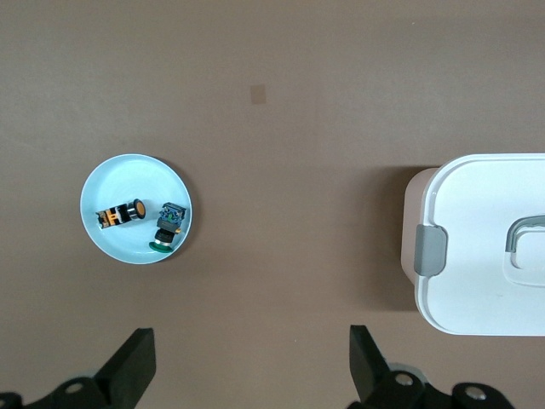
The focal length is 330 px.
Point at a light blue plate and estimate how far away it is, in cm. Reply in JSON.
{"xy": [125, 178], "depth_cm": 55.1}
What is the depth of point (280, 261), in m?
0.575
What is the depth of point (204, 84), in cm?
52.8
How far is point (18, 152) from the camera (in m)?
0.547
